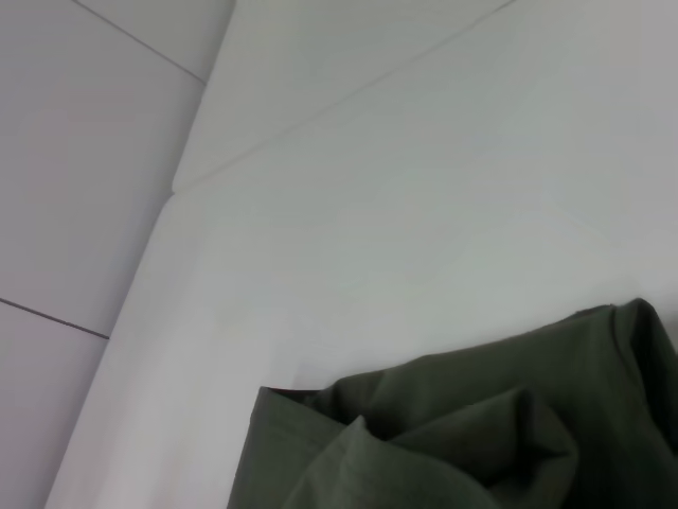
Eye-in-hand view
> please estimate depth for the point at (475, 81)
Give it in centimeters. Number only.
39.0
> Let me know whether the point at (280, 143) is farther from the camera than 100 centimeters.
no
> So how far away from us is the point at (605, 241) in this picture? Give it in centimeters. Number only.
26.6
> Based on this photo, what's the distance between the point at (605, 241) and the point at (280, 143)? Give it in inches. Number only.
15.4
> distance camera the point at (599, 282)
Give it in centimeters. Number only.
26.0
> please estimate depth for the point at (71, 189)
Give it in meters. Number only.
0.823
